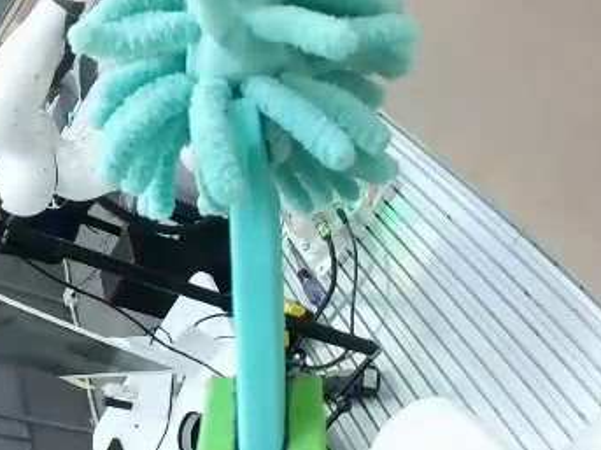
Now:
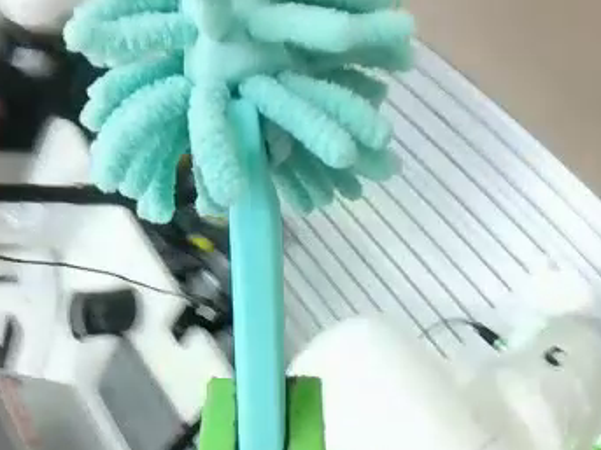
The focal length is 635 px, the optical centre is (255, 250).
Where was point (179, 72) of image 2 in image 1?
moved
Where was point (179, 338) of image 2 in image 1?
out of view
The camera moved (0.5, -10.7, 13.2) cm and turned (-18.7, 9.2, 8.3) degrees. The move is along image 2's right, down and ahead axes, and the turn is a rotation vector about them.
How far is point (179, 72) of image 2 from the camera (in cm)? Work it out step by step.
Same point in image 1: it moved, so can't triangulate
Depth ≈ 12.1 cm
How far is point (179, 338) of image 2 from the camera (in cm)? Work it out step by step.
Same point in image 1: out of view, so can't triangulate
Depth ≈ 91.5 cm
